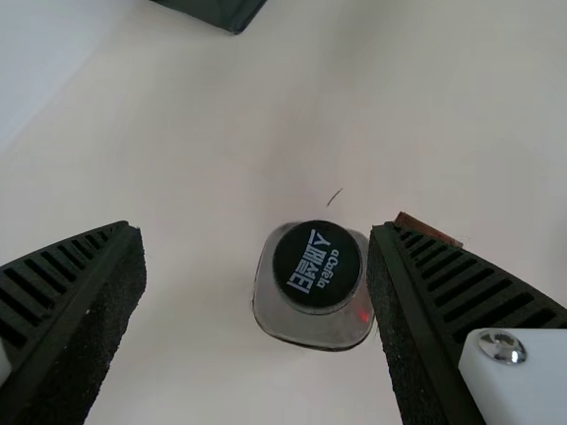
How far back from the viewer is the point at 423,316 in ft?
0.272

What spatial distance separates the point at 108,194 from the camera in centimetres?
36.5

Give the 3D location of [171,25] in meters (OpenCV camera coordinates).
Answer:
(-0.127, -0.214, 0.427)

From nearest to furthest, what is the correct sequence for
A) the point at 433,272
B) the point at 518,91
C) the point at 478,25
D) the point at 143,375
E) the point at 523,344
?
1. the point at 523,344
2. the point at 433,272
3. the point at 143,375
4. the point at 518,91
5. the point at 478,25

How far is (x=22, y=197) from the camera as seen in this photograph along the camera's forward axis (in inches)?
14.52

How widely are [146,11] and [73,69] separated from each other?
10.8 cm

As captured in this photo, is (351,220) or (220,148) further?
(220,148)

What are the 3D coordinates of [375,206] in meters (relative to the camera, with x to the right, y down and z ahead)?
(0.082, -0.006, 0.344)

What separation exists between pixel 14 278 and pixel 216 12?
1.282 ft

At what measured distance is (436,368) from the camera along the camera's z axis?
7.0 centimetres

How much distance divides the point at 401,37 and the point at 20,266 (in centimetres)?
41.4

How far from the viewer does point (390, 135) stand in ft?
1.200

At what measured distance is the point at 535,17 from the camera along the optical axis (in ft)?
1.308

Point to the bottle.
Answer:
[310, 333]

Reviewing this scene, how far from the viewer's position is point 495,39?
1.289ft

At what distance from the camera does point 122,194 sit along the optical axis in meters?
0.364

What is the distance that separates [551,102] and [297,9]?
279mm

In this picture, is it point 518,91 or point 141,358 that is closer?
point 141,358
